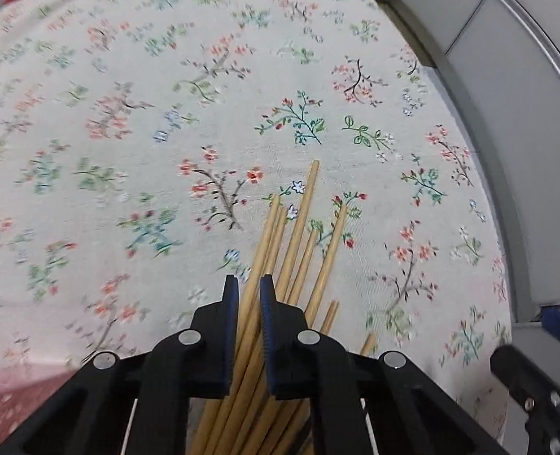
The point at <66, 231> — depth?
5.8 inches
quick check: the tablecloth at <120, 122> or the point at <188, 10> closer to cam?
the tablecloth at <120, 122>
From the chopsticks at <290, 261>, how far is the point at <66, 231>?
6.1 inches
Please compare the point at <180, 85> and the point at <427, 21> and say which is nearer to the camera.
the point at <180, 85>
Which one is closer up, the point at <37, 110> or the point at <299, 439>?
the point at <299, 439>
